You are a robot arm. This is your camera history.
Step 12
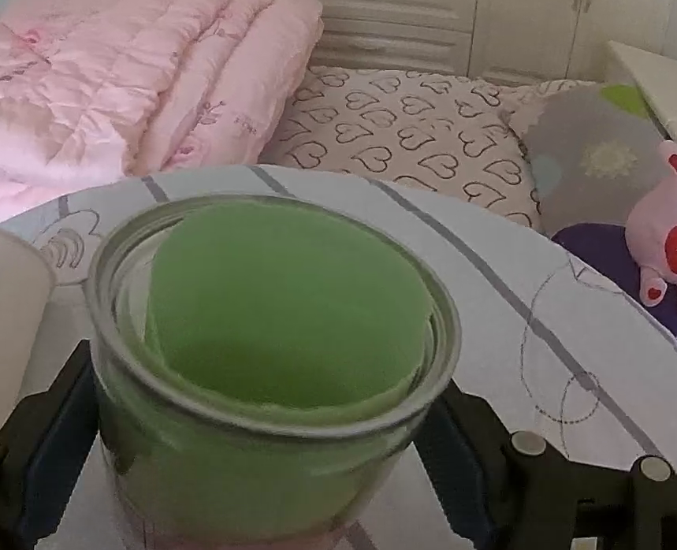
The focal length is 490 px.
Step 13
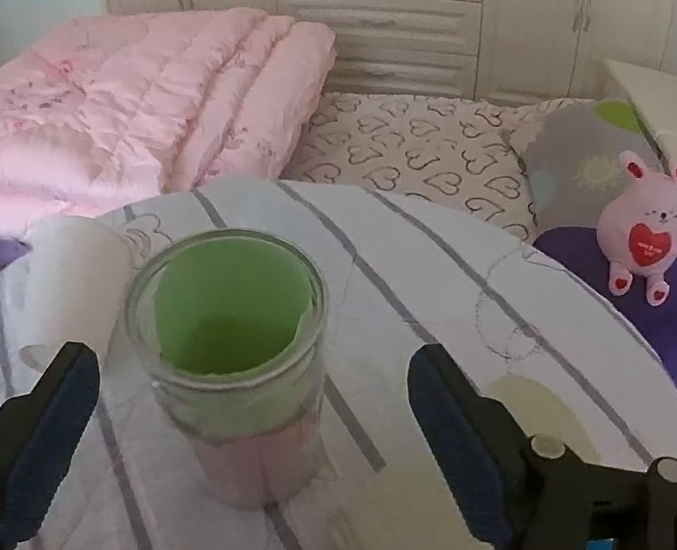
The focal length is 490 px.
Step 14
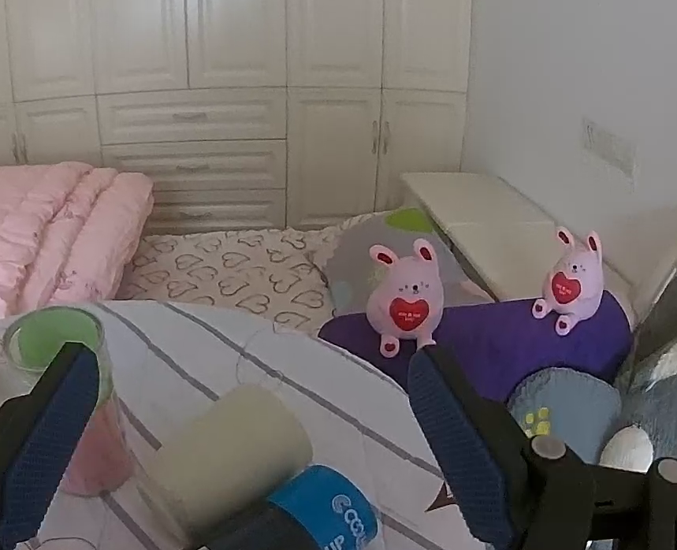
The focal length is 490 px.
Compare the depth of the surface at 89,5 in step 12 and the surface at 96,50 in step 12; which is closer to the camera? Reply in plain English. It's the surface at 96,50 in step 12.
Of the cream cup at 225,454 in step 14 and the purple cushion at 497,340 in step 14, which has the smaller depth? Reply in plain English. It looks like the cream cup is nearer.
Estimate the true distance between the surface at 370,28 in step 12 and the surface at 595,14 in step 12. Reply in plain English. Best guess: 877 mm.
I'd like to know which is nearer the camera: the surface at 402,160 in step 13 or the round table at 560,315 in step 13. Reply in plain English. The round table at 560,315 in step 13, it seems.
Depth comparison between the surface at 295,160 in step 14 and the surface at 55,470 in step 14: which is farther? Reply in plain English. The surface at 295,160 in step 14 is the farther one.
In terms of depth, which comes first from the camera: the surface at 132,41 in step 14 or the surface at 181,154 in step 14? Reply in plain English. Going with the surface at 132,41 in step 14.
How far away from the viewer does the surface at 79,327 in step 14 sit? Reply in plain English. Estimated at 280 mm.
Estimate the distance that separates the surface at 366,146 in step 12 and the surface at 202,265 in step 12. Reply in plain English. It's about 1029 mm.
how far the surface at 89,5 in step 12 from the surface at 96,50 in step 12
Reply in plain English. ~370 mm
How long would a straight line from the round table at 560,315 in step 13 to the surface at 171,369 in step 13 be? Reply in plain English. It's about 264 mm.
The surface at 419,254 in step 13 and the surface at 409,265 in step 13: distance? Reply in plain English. The distance is about 15 mm.
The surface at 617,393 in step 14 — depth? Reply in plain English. 675 mm from the camera.
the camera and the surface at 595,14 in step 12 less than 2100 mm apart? Yes.
